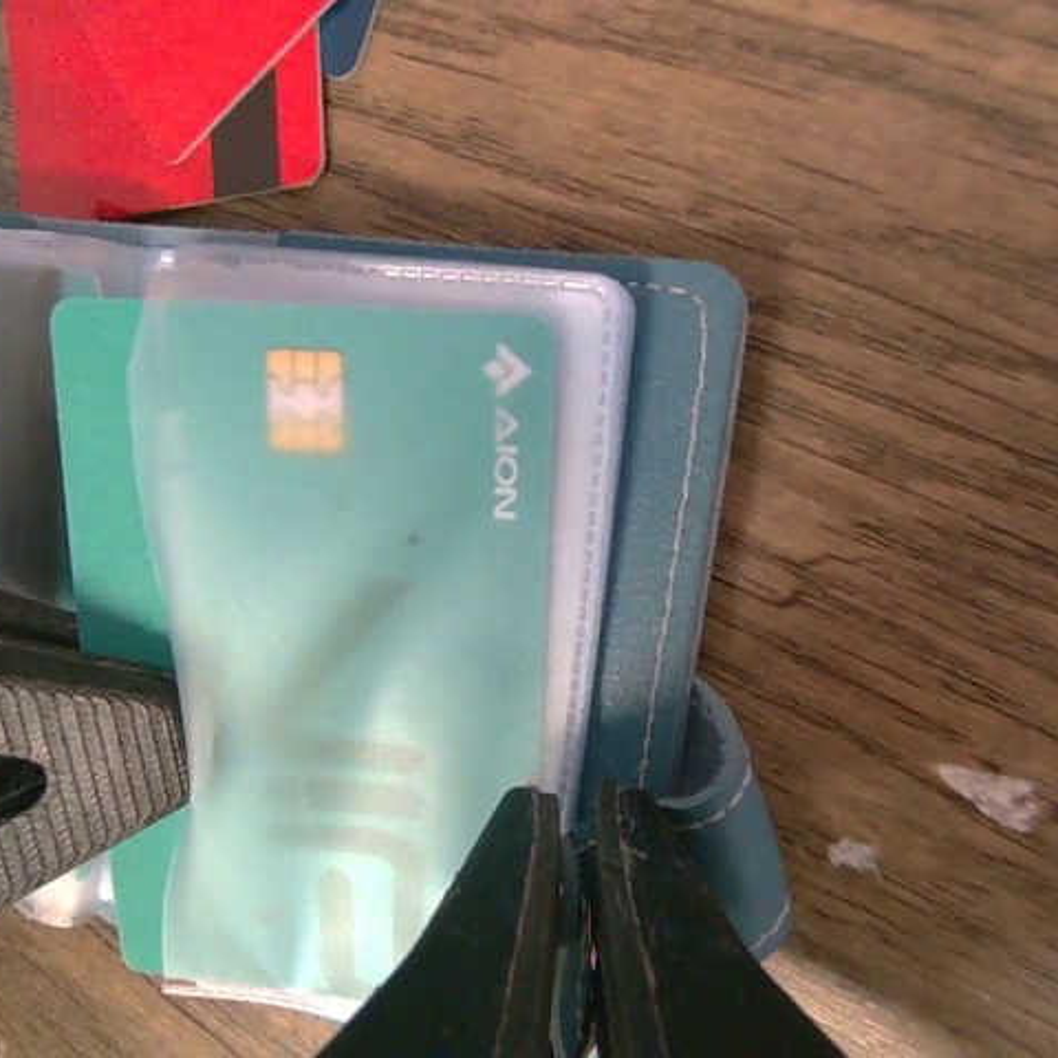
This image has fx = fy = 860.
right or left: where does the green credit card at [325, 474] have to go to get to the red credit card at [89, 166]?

left

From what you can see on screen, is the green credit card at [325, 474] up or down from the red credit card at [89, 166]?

down

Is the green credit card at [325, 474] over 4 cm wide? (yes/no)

yes

